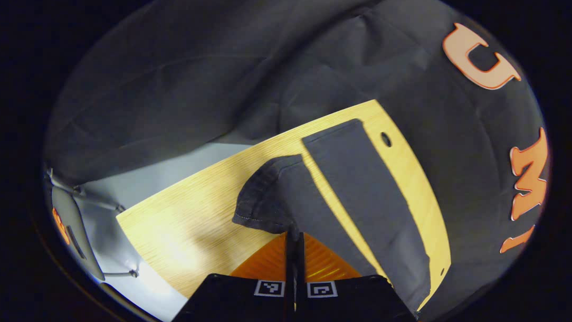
The actual distance between the surface at (x=221, y=132) and the surface at (x=168, y=138) is close to 34 centimetres.
The z-distance from the camera to the surface at (x=272, y=123) is 109 centimetres.
Relative to the surface at (x=215, y=275), the surface at (x=221, y=132) is further back by 92 centimetres.
Comparing the surface at (x=166, y=171) with the surface at (x=280, y=220), the nearer to the camera is the surface at (x=280, y=220).
